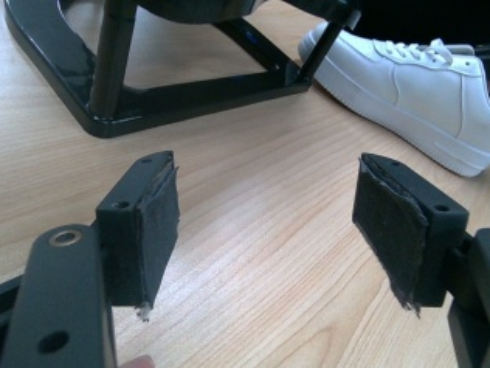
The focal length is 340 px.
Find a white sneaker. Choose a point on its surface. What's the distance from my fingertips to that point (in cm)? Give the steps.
Where the fingertips would meet: pixel (259, 171), depth ≈ 10.8 cm
White sneaker: pixel (413, 86), depth ≈ 37.2 cm
Ahead = object depth - fingertip depth = 37.2 - 10.8 = 26.4 cm
Right of the fingertips ≈ 18.2 cm
Down from the fingertips ≈ -10.7 cm
Total distance = sqrt(ahead^2 + right^2 + down^2) = sqrt(26.4^2 + 18.2^2 + (-10.7)^2) = 33.8 cm
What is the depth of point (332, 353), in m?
0.186
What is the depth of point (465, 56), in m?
0.360
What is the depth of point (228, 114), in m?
0.294
